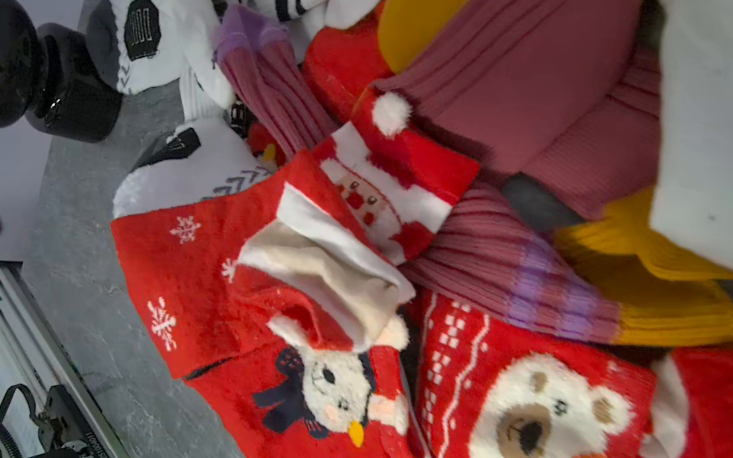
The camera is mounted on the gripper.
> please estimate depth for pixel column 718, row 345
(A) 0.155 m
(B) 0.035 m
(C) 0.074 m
A
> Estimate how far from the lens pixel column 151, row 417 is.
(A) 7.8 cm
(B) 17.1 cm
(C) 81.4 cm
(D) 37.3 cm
D
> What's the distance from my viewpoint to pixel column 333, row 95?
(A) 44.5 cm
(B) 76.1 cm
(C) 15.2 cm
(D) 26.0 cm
D
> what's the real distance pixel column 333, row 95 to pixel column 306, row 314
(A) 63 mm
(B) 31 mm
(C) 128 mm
C
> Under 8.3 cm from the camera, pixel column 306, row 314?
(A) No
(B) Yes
A
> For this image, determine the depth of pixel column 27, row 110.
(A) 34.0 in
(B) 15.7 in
B
